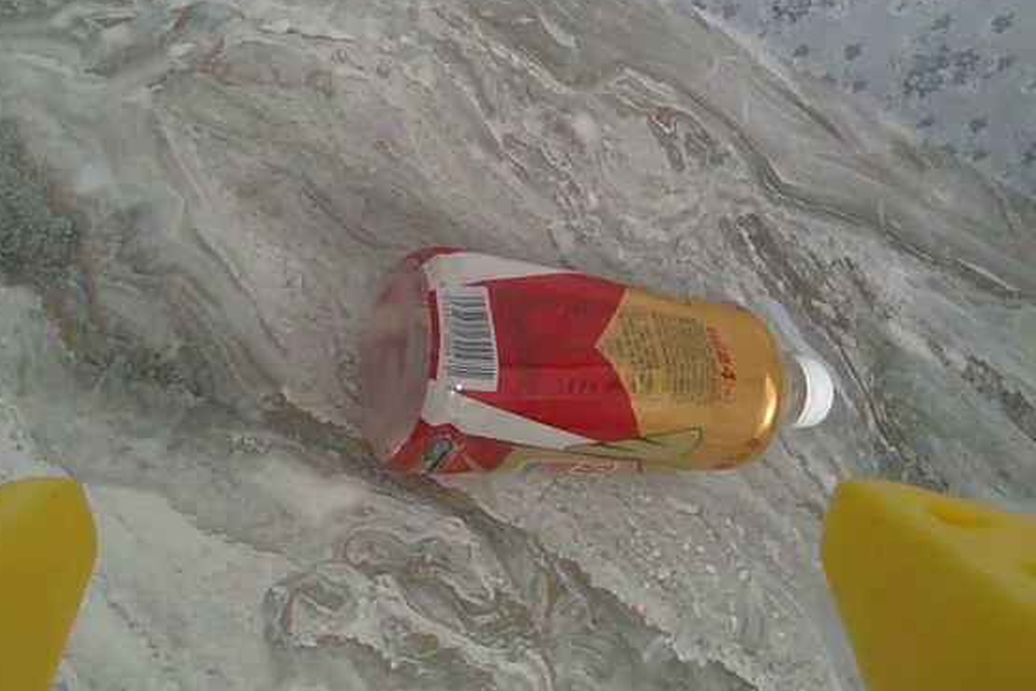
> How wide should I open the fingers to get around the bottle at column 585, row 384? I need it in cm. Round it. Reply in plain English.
A gripper closing on the bottle at column 585, row 384 needs an opening of about 6 cm.
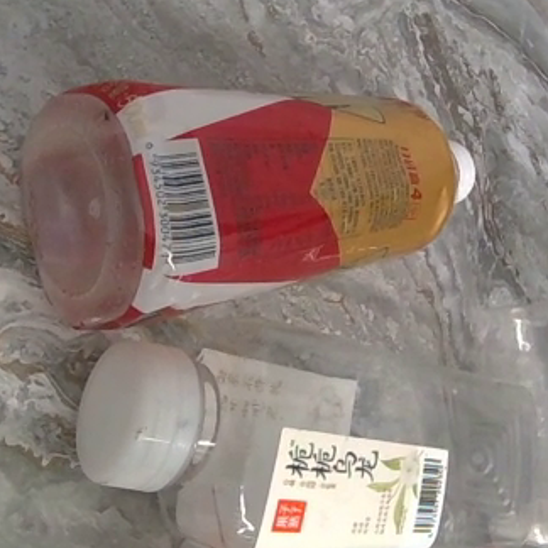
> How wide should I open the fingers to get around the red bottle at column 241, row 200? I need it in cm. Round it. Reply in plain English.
A gripper closing on the red bottle at column 241, row 200 needs an opening of about 6 cm.
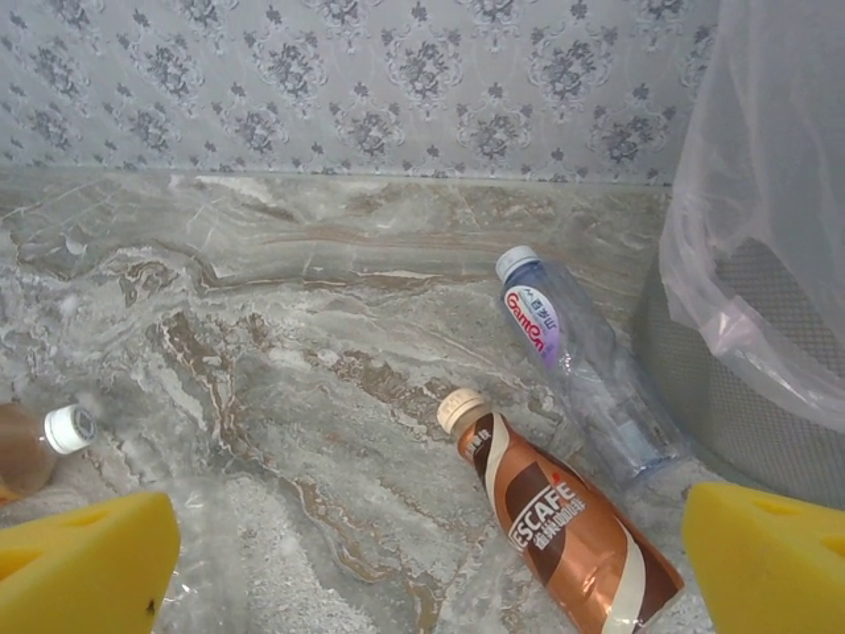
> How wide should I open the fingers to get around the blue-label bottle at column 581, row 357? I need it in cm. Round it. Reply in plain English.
A gripper closing on the blue-label bottle at column 581, row 357 needs an opening of about 5 cm.
